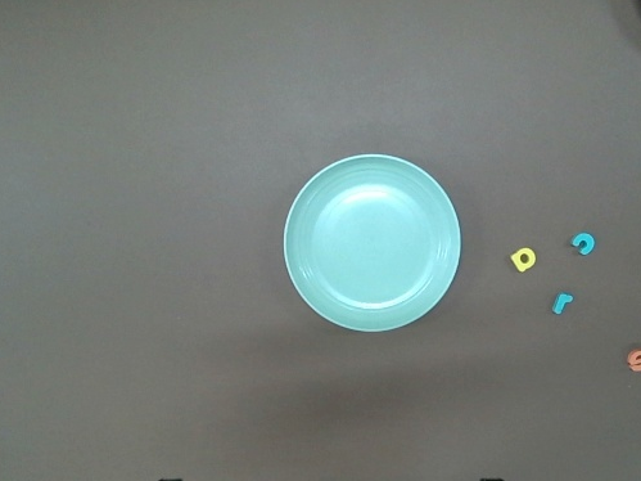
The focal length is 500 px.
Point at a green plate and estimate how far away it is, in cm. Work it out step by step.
Position in the image: (370, 232)
Edges: (371, 154), (371, 331)
Size in the image = 331 - 154 = 177 px
Real size ≈ 19.7 cm
Distance = focal length · real size / size in the image = 500 · 19.7 / 177 = 55.6 cm
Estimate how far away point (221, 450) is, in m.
0.629
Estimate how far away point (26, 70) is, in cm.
54.4
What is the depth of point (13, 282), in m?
0.588
